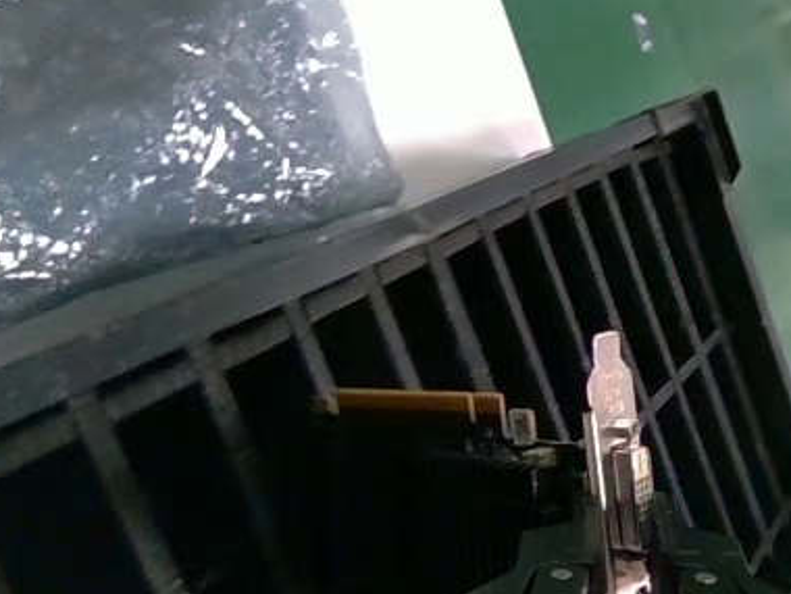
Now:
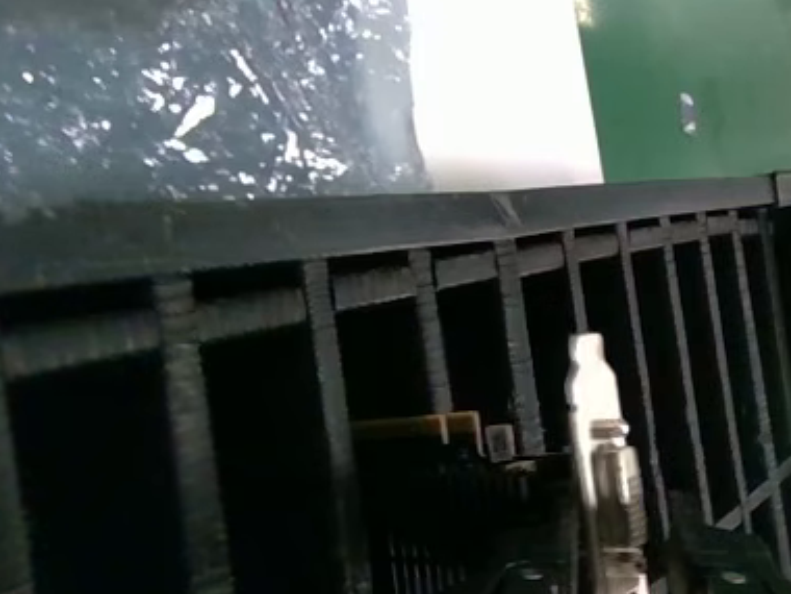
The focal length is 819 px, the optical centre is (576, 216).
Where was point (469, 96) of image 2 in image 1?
[419, 91]
